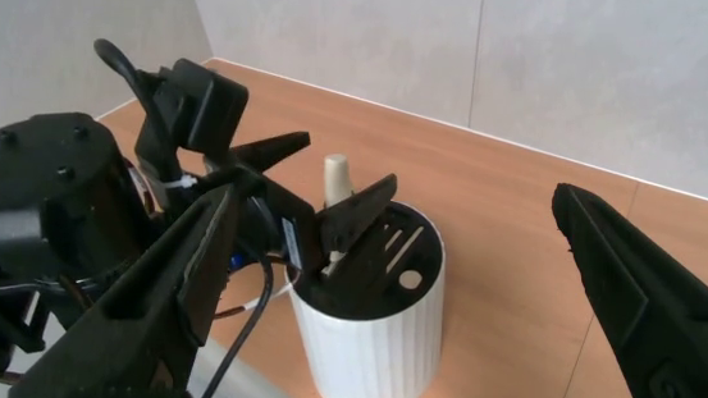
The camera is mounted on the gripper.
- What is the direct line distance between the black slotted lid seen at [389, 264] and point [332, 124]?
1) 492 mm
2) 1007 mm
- 1
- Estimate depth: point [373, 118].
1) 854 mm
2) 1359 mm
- 1
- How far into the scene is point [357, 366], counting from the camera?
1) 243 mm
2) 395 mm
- 2
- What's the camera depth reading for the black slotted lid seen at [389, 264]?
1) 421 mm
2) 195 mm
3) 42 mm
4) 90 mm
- 1
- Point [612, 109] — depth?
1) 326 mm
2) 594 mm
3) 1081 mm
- 2
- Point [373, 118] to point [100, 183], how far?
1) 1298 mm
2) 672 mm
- 2
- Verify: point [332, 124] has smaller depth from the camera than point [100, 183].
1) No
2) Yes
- 1
